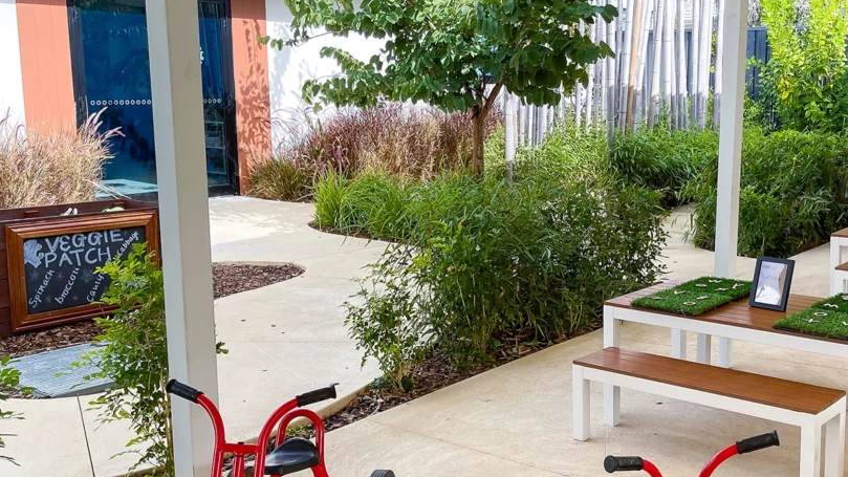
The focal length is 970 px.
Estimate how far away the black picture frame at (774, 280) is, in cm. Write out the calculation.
Opposite edges: (776, 257), (766, 309)
True size ≈ 23.6 cm
Size in pixels = √((776 - 766)² + (309 - 257)²) = 53 px
Depth = focal length · true size / size in pixels = 970 · 23.6 / 53 = 431.9 cm
